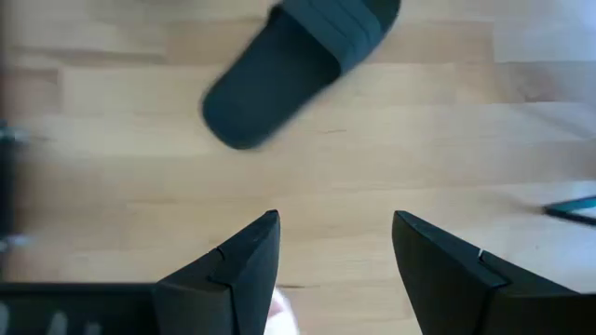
the black slide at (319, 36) from gripper fingertips (cm) = 21.2
